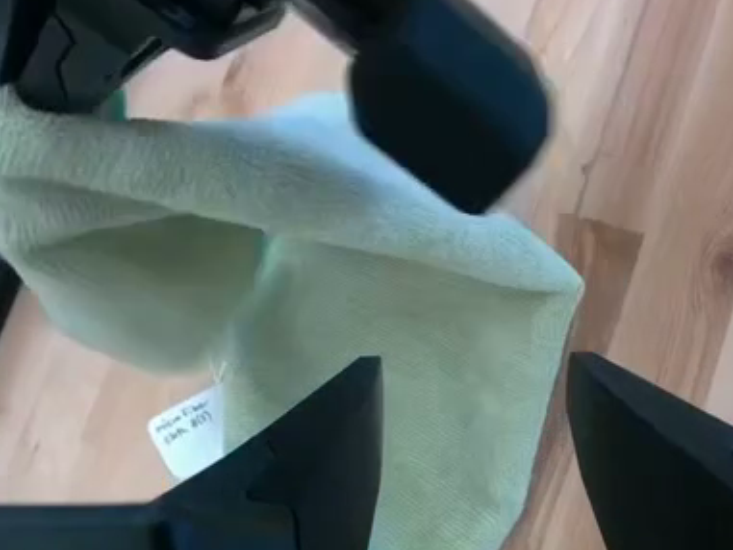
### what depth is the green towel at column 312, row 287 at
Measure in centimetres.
32.0

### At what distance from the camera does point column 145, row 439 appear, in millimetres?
356

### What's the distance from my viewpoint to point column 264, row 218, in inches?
6.4

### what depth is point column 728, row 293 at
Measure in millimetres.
253

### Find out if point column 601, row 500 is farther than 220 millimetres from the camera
No.

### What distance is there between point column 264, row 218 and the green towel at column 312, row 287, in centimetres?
16.0

